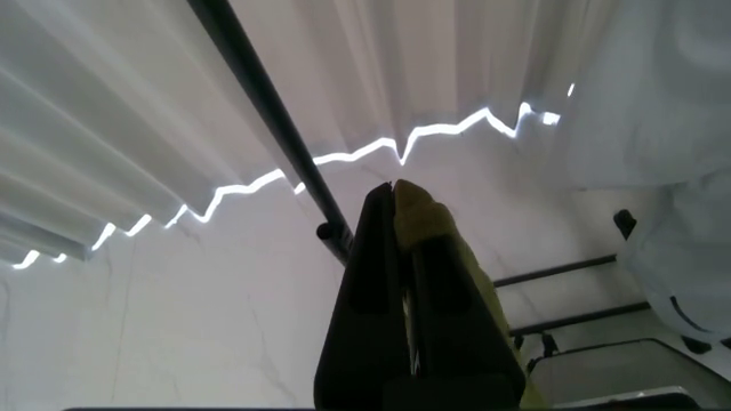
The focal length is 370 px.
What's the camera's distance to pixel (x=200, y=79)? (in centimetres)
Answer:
96.1
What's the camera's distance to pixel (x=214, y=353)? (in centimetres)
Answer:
120.5
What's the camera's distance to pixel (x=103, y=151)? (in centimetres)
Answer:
110.3
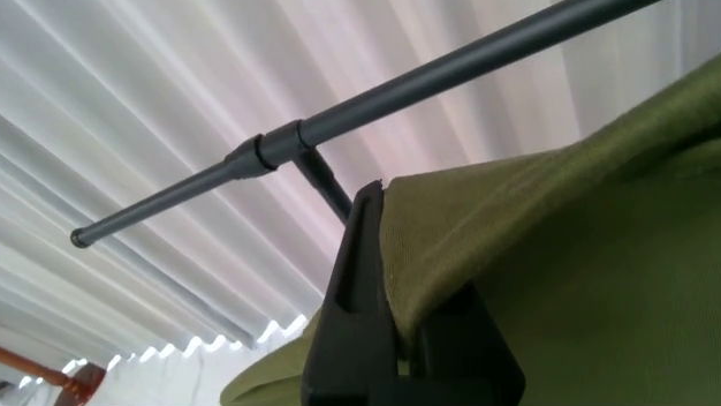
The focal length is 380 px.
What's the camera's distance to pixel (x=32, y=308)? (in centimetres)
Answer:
183.1
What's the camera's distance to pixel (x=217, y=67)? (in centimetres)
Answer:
95.6
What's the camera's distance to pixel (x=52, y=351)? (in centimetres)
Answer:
216.7
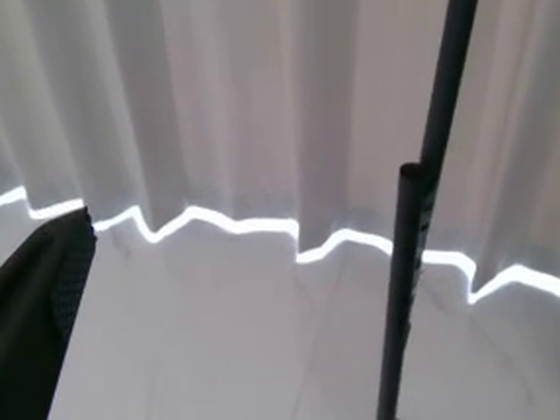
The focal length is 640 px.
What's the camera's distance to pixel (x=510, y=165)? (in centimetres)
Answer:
122.7
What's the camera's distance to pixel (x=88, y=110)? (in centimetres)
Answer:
144.7
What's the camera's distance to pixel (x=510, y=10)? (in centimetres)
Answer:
107.8
